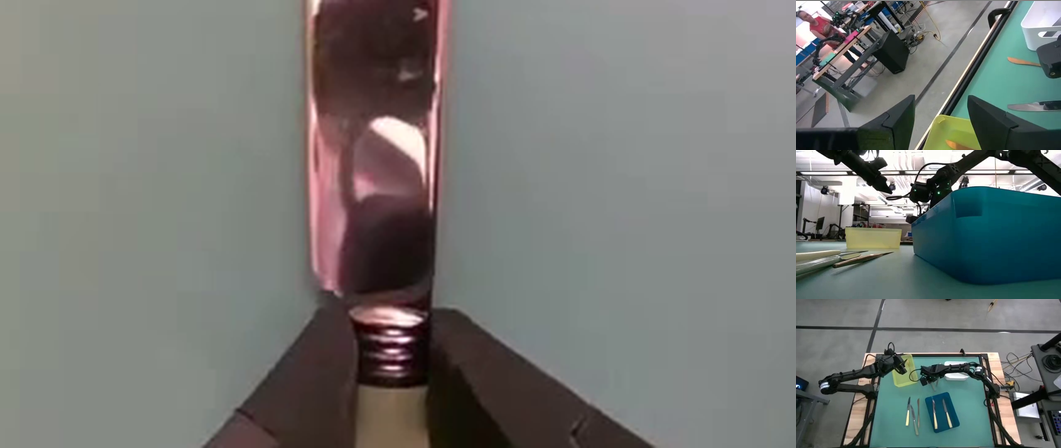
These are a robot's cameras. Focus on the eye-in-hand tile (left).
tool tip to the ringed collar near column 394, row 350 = 3 mm
